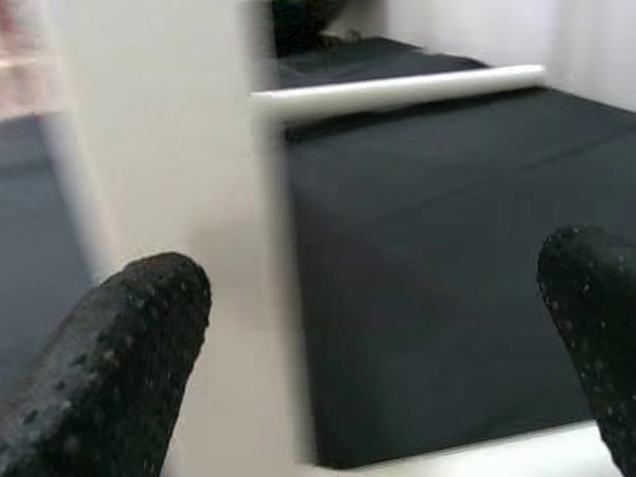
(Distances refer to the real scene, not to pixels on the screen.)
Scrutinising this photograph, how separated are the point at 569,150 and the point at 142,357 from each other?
524mm

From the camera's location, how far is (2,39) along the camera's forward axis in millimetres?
1171

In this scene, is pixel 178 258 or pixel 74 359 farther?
pixel 178 258

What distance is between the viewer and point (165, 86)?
10.8 centimetres

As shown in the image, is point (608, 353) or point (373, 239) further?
point (373, 239)

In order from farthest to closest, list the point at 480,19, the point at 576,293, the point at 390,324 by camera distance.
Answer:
1. the point at 480,19
2. the point at 390,324
3. the point at 576,293

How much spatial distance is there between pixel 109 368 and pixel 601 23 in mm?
687

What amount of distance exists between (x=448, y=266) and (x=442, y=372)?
0.334ft

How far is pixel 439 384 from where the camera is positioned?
0.897ft

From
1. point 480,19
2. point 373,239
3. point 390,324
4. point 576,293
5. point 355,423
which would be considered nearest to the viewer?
point 576,293

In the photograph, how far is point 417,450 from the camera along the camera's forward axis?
9.42 inches

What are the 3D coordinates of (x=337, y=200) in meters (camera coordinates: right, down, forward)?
(0.017, -0.032, 0.466)

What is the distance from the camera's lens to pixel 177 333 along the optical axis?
86 mm

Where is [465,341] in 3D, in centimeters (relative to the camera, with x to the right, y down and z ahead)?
(8.1, 5.7, 29.8)

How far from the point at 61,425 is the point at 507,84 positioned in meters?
0.714

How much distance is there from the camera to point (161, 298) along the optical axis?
8.1 centimetres

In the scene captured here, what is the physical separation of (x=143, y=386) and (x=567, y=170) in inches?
18.84

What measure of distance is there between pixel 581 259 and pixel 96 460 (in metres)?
0.074

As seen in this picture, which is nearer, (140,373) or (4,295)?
(140,373)

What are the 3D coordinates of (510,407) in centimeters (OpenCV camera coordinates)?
(9.0, 7.9, 25.5)

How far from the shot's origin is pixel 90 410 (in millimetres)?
62

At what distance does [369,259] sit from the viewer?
1.255 ft

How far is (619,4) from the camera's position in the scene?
1.883 ft
